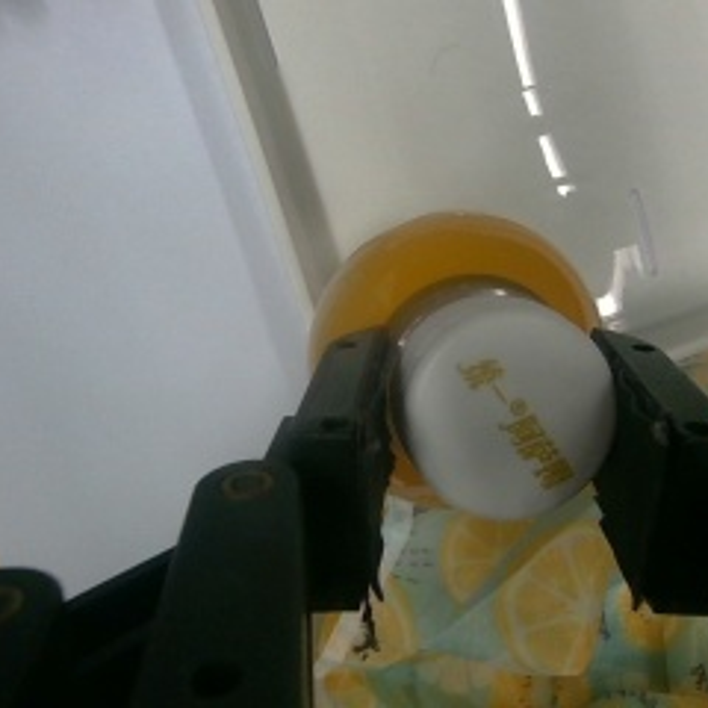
The white cap at x=505, y=376 is roughly 30 millimeters across.
The photo places the white cap at x=505, y=376 at a depth of 91 millimeters.
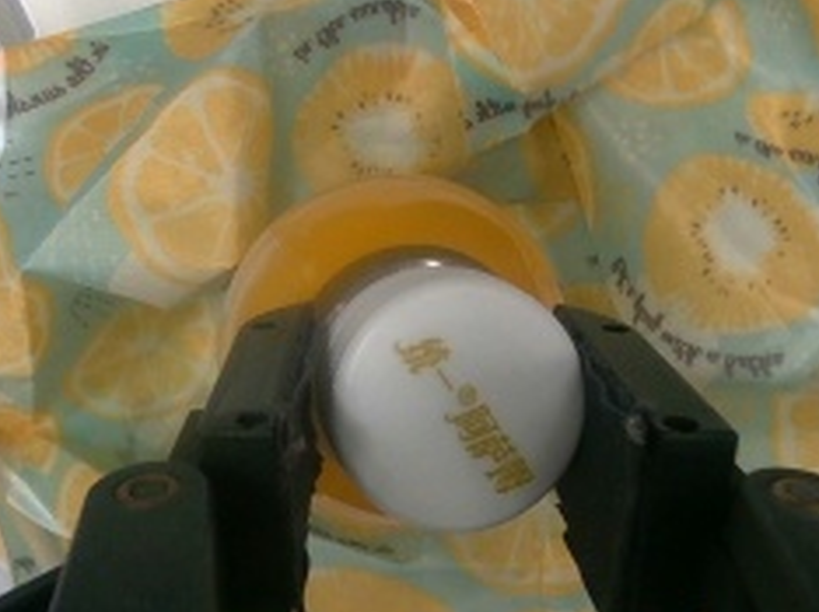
The photo places the white cap at x=453, y=410 at a depth of 92 millimeters.
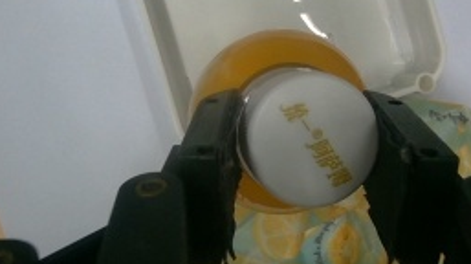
The photo places the white cap at x=306, y=134 at a depth of 92 millimeters.
